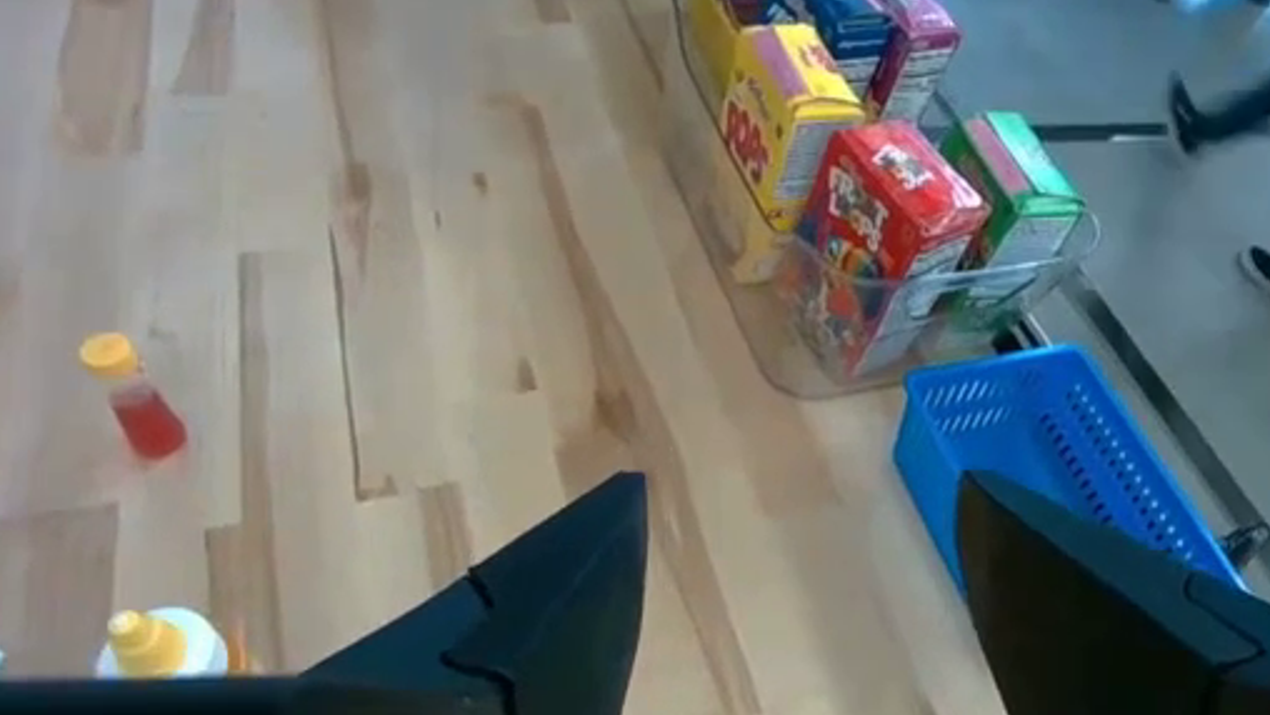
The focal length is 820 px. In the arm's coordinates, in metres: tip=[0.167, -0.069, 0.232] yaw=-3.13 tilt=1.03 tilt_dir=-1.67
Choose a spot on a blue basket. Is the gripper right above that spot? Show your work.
Blue basket: pixel (1016, 416)
Where the gripper would land: below the image
Gap right in the image: about 0.190 m
Gap up in the image: about 0.212 m
Image right, in the arm's axes = (cos(yaw), sin(yaw)) = (cos(-3.13), sin(-3.13)) = (-1.000, -0.012)
Image up, in the arm's axes = (-sin(yaw), cos(yaw)) = (0.012, -1.000)
Move = gap right * image right + gap up * image up = 0.190 * (-1.000, -0.012) + 0.212 * (0.012, -1.000) = (-0.187, -0.214) m
Goal = tip + move = (0.167, -0.069) + (-0.187, -0.214) = (-0.020, -0.283) m
Length of the move = sqrt((-0.187)^2 + (-0.214)^2) = 0.284 m
Lined up (within 0.02 m)? 0.284 >= 0.02, so no
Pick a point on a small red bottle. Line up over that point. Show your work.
Small red bottle: pixel (156, 431)
Where the gripper would land: below the image
Gap right in the image: about -0.216 m
Gap up in the image: about 0.133 m
Image right, in the arm's axes = (cos(yaw), sin(yaw)) = (cos(-3.13), sin(-3.13)) = (-1.000, -0.012)
Image up, in the arm's axes = (-sin(yaw), cos(yaw)) = (0.012, -1.000)
Move = gap right * image right + gap up * image up = -0.216 * (-1.000, -0.012) + 0.133 * (0.012, -1.000) = (0.218, -0.130) m
Goal = tip + move = (0.167, -0.069) + (0.218, -0.130) = (0.385, -0.199) m
Length of the move = sqrt(0.218^2 + (-0.130)^2) = 0.254 m
Already lined up (within 0.02 m)? 0.254 >= 0.02, so no
